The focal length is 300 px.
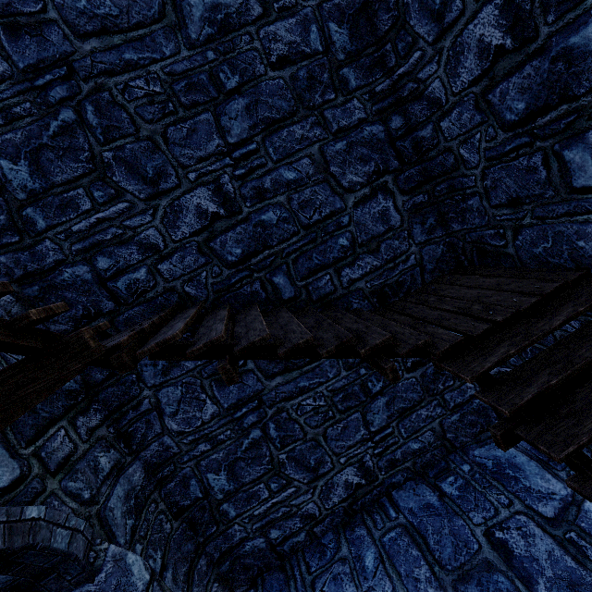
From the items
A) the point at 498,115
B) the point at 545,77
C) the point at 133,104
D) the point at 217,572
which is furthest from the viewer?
the point at 217,572

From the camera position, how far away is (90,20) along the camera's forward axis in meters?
3.64

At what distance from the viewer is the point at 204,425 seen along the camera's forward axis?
454 cm

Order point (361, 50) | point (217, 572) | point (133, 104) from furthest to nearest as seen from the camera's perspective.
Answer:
point (217, 572), point (361, 50), point (133, 104)

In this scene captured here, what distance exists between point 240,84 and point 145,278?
2.97 m

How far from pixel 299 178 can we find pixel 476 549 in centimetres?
573

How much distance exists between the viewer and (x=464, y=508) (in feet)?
15.0

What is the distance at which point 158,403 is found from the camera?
4.36 metres

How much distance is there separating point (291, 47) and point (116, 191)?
3.12m

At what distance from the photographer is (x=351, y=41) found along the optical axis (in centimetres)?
426

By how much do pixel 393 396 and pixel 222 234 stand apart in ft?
12.7

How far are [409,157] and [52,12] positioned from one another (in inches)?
195

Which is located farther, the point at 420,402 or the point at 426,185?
the point at 420,402

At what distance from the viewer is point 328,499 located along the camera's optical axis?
16.8 ft

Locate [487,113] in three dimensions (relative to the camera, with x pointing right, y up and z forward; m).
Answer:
(2.21, 2.10, 3.40)

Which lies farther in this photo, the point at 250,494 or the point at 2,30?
the point at 250,494

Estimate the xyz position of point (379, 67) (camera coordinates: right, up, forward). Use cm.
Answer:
(122, 331, 430)

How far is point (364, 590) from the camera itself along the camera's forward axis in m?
4.20

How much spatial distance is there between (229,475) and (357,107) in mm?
5998

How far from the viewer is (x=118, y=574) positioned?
2973 millimetres

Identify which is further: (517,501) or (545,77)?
(517,501)

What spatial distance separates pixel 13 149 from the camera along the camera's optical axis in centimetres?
365

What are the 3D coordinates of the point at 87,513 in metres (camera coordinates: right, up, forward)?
(-2.25, -2.35, 3.20)
